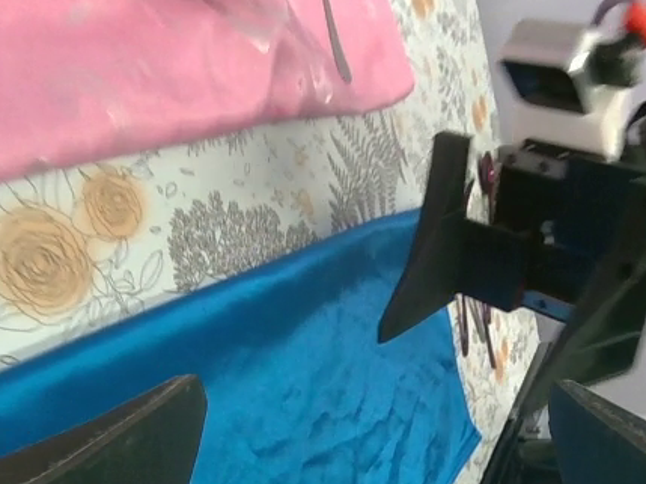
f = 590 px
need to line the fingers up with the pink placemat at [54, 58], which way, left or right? left
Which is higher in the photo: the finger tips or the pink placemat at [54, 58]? the pink placemat at [54, 58]
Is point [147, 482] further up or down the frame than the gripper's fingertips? down
